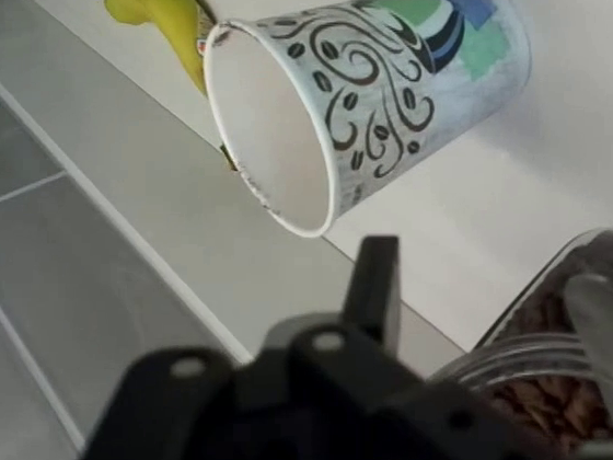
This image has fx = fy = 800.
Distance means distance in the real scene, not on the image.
Let me check the distance from the spot at (448, 334) to the spot at (174, 307). 7.6 in
Let me know the depth of the spot at (174, 307). 22.7 in
What distance separates the spot at (297, 439) from the camera? 4.6 in
Measure the spot at (297, 439) to the spot at (402, 8), straight line. 8.8 in
